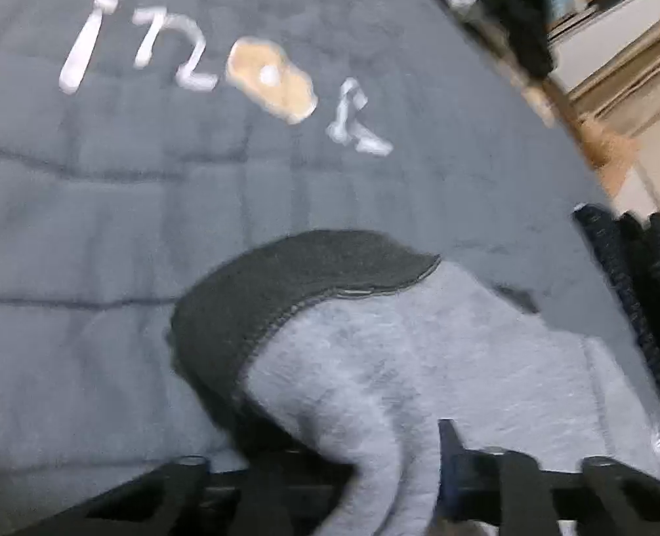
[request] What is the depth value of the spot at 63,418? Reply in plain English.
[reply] The spot at 63,418 sits 4.0 in from the camera.
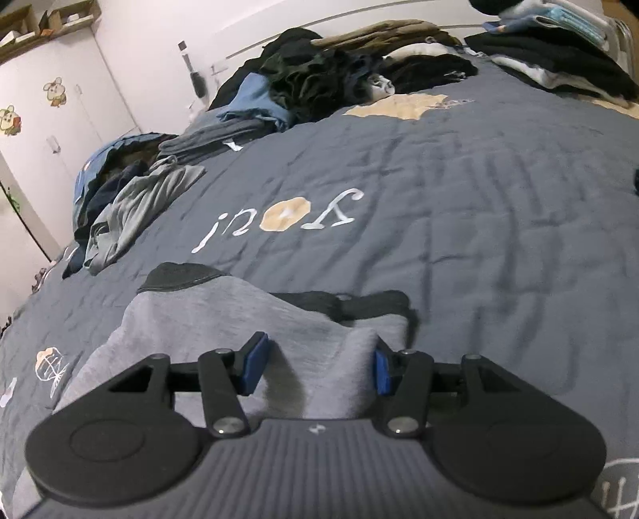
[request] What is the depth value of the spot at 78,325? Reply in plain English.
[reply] The spot at 78,325 sits 12.1 in from the camera.
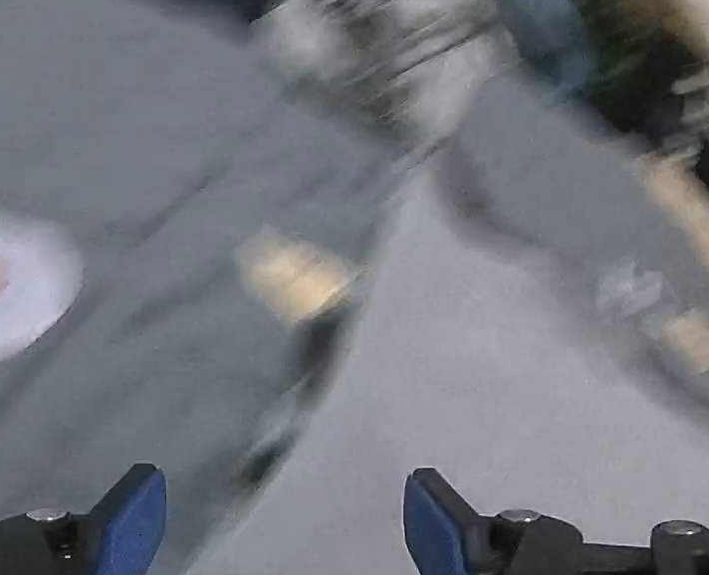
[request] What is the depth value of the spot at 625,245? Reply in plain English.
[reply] The spot at 625,245 sits 25.2 in from the camera.
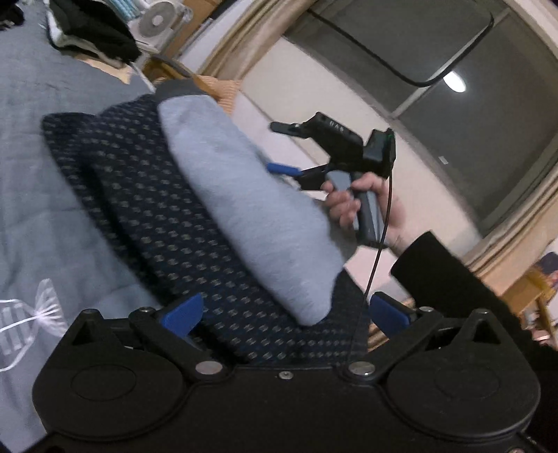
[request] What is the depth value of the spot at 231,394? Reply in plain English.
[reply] The spot at 231,394 sits 2.1 in from the camera.
